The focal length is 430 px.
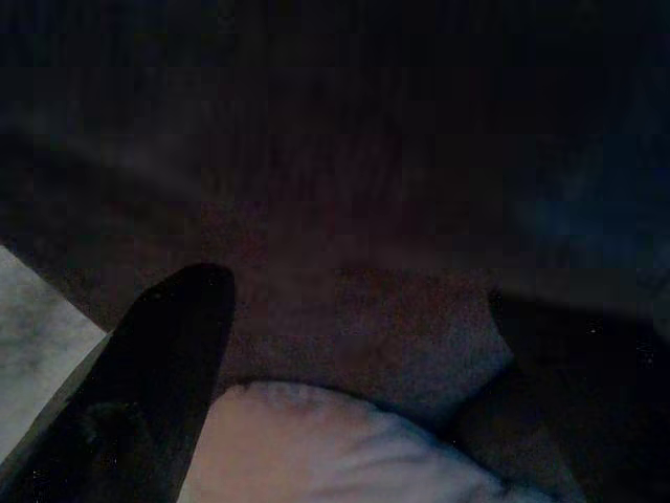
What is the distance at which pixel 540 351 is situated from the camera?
8.1 cm

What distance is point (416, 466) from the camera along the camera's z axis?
226mm

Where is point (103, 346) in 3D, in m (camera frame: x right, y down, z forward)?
(-0.037, 0.015, 0.067)

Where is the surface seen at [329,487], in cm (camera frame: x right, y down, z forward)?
(-0.3, 12.1, 21.6)

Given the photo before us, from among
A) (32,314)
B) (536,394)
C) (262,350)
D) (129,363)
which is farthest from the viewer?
(32,314)

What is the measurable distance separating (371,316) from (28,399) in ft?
1.624

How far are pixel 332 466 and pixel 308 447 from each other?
0.62 inches

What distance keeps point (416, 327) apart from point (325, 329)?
0.041 m

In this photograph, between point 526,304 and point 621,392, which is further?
point 526,304

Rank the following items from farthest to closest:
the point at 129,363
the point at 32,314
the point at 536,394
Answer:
the point at 32,314, the point at 536,394, the point at 129,363

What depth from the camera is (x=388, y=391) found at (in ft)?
0.755

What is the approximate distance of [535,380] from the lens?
8.3cm

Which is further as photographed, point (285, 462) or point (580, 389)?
point (285, 462)

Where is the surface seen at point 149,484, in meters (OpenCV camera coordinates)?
(-0.028, 0.034, 0.062)

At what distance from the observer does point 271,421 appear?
23.3cm

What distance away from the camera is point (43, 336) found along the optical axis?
522 mm

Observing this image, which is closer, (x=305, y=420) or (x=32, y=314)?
(x=305, y=420)

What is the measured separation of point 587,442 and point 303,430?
0.599 ft

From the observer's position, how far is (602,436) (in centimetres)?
6.6

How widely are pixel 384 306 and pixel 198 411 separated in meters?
0.096

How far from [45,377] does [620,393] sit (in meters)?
0.590

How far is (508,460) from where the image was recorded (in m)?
0.225

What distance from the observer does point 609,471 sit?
0.064 m
